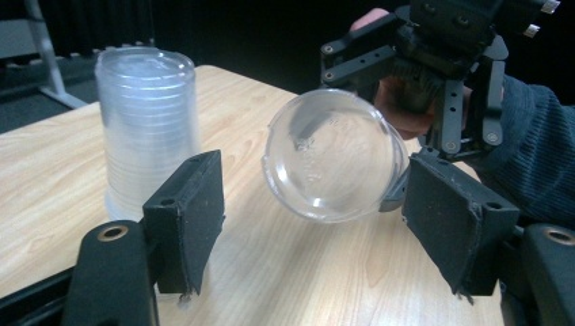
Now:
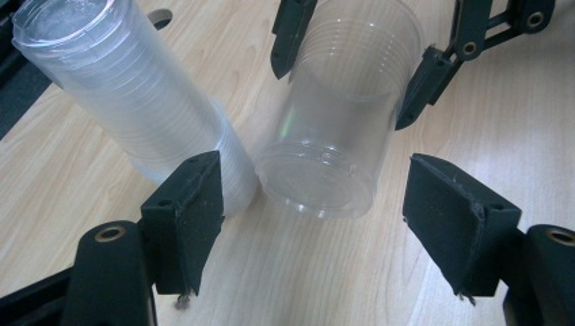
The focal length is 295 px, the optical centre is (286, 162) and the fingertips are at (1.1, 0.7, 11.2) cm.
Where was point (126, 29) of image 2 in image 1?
[183, 90]
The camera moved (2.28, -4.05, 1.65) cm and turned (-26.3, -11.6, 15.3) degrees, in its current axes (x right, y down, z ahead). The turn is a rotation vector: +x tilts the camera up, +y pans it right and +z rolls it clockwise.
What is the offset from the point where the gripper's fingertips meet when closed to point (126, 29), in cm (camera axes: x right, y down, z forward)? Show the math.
In image 1: (183, 90)
Lens distortion: small
With the camera's turn undone = (183, 90) rotated by (26.3, 11.6, -15.3) degrees = (194, -42)
Disparity in y = -42 - 29 = -71 px
Pixels from centre = -42 - 162 = -204 px
Depth = (focal length × move down - pixels from centre × move ahead) / disparity = (295 × (-4.05) - (-204) × 1.65) / (-71) = (-1194.75 - (-336.6)) / (-71) = -858.15 / (-71) = 12.1 cm
Right of the camera = (x - centre x) × depth / focal length = (126 - 286) × 12.1 / 295 = -6.6 cm
Down from the camera = (y - centre y) × depth / focal length = (29 - 162) × 12.1 / 295 = -5.5 cm
From the fingertips = (right, down, depth) - fingertips = (-6.6, -5.5, 12.1) - (1.1, 0.7, 11.2) = (-7.7, -6.2, 0.9) cm
Would the fingertips close on that exact spot? no
